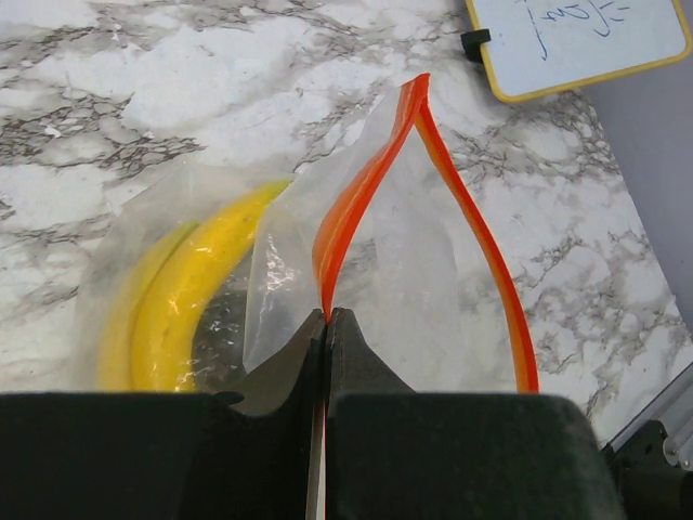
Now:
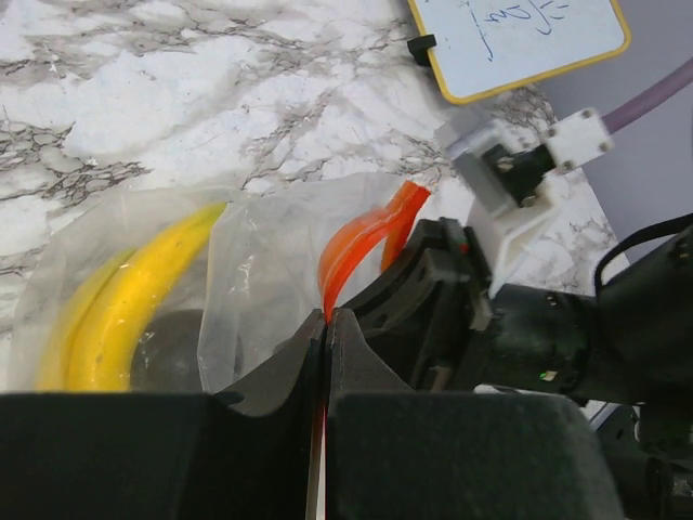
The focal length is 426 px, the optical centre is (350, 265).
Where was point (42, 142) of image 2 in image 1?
[102, 111]
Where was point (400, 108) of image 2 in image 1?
[448, 103]
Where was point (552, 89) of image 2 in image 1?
[599, 94]
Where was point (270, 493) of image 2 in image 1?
on the gripper
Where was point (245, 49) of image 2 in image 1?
[301, 31]
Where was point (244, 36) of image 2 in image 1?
[300, 18]
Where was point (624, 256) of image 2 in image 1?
[660, 271]
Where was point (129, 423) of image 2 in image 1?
on the gripper
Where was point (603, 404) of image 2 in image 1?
[631, 419]
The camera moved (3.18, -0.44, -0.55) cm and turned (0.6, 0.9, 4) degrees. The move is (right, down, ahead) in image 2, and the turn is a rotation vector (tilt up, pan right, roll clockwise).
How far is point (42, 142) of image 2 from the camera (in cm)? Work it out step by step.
Match in image 1: (102, 111)
Lens distortion: small
Without the rotation = (102, 111) rotated by (-0.6, -0.9, -4) degrees = (84, 133)
Shift in x = 84 - 42 = 42 px
Pixels from centre = 84 - 350 = -266 px
Depth = (focal length * move right - pixels from centre * move ahead) / shift = (426 * 3.18 - (-266) * (-0.55)) / 42 = (1354.68 - 146.3) / 42 = 1208.38 / 42 = 28.8 cm
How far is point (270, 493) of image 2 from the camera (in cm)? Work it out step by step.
Match in image 1: it moves with the camera, so can't triangulate
Estimated depth ≈ 5.4 cm
